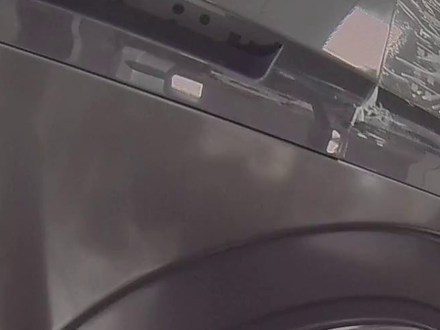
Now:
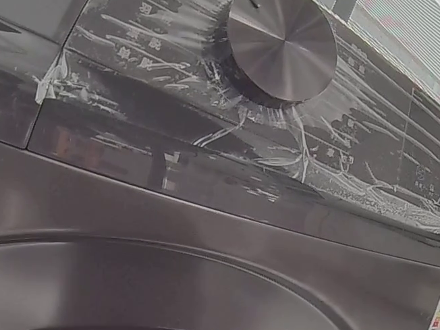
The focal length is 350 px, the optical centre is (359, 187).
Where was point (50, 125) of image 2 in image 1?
[358, 142]
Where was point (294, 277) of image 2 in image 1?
out of view
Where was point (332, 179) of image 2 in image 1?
out of view
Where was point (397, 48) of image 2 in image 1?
out of view
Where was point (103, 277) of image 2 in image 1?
[373, 259]
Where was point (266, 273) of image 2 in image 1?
out of view
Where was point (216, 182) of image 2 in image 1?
out of view
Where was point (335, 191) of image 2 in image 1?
out of view
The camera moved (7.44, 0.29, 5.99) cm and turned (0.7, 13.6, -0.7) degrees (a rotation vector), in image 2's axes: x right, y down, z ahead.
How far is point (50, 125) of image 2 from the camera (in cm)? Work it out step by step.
Same point in image 1: (358, 142)
Lens distortion: too large to triangulate
Depth ≈ 10.2 cm
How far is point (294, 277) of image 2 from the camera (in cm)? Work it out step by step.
Same point in image 1: out of view, so can't triangulate
Depth ≈ 19.4 cm
